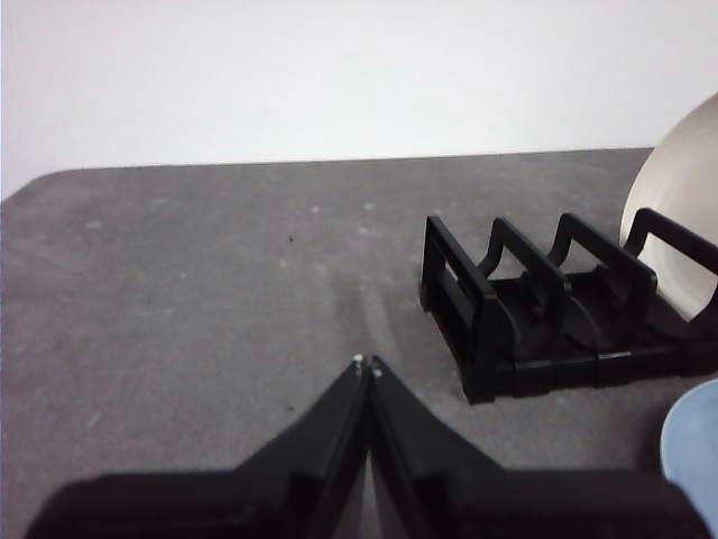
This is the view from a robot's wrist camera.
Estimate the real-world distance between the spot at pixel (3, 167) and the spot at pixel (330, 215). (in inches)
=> Roughly 19.5 inches.
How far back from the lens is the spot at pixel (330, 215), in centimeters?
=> Roughly 58.0 centimeters.
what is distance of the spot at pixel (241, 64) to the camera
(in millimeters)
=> Roughly 702 millimeters.
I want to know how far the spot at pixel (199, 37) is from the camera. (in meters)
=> Roughly 0.681 meters.
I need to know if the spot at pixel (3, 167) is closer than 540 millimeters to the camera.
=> No.
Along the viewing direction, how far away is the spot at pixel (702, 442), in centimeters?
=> Roughly 27.5 centimeters.
